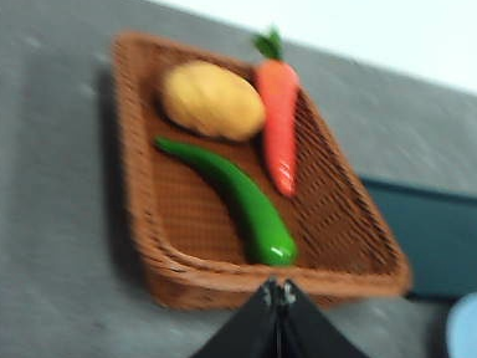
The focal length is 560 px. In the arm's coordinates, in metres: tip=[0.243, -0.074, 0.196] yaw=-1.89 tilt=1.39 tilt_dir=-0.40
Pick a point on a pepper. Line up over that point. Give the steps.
Pepper: pixel (234, 198)
Going straight down, the gripper lands: below the picture
Error right in the picture: about 0.027 m
Error up in the picture: about 0.257 m
Picture right, in the arm's axes = (cos(yaw), sin(yaw)) = (cos(-1.89), sin(-1.89)) = (-0.314, -0.949)
Picture up, in the arm's axes = (-sin(yaw), cos(yaw)) = (0.949, -0.314)
Move = error right * picture right + error up * picture up = 0.027 * (-0.314, -0.949) + 0.257 * (0.949, -0.314) = (0.235, -0.106) m
Goal = tip + move = (0.243, -0.074) + (0.235, -0.106) = (0.478, -0.180) m
Distance to move = sqrt(0.235^2 + (-0.106)^2) = 0.258 m
Lined up before moving (within 0.02 m)? 0.258 >= 0.02, so no
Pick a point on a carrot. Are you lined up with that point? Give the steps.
Carrot: pixel (278, 123)
Going straight down, the gripper lands: below the picture
Error right in the picture: about 0.053 m
Error up in the picture: about 0.362 m
Picture right, in the arm's axes = (cos(yaw), sin(yaw)) = (cos(-1.89), sin(-1.89)) = (-0.314, -0.949)
Picture up, in the arm's axes = (-sin(yaw), cos(yaw)) = (0.949, -0.314)
Move = error right * picture right + error up * picture up = 0.053 * (-0.314, -0.949) + 0.362 * (0.949, -0.314) = (0.327, -0.164) m
Goal = tip + move = (0.243, -0.074) + (0.327, -0.164) = (0.570, -0.238) m
Distance to move = sqrt(0.327^2 + (-0.164)^2) = 0.366 m
Lined up (within 0.02 m)? 0.366 >= 0.02, so no
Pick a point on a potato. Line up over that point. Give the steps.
Potato: pixel (210, 101)
Going straight down, the gripper lands: below the picture
Error right in the picture: about -0.012 m
Error up in the picture: about 0.345 m
Picture right, in the arm's axes = (cos(yaw), sin(yaw)) = (cos(-1.89), sin(-1.89)) = (-0.314, -0.949)
Picture up, in the arm's axes = (-sin(yaw), cos(yaw)) = (0.949, -0.314)
Move = error right * picture right + error up * picture up = -0.012 * (-0.314, -0.949) + 0.345 * (0.949, -0.314) = (0.331, -0.097) m
Goal = tip + move = (0.243, -0.074) + (0.331, -0.097) = (0.574, -0.171) m
Distance to move = sqrt(0.331^2 + (-0.097)^2) = 0.345 m
Lined up before moving (within 0.02 m)? 0.345 >= 0.02, so no
